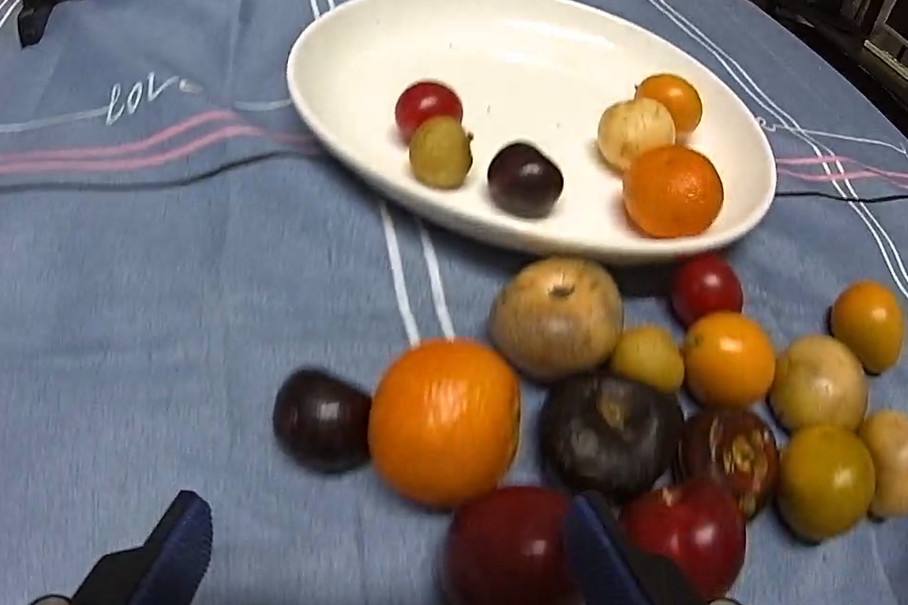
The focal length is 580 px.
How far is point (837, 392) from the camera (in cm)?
16.3
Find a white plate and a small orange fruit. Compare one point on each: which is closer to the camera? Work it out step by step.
White plate: at (534, 66), depth: about 31.8 cm
Small orange fruit: at (445, 413), depth: about 14.0 cm
Compare the depths: 14.0 < 31.8
Answer: small orange fruit
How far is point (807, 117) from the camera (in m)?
0.326
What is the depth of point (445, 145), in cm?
22.4
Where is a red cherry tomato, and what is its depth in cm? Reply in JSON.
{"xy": [705, 286], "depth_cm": 19.4}
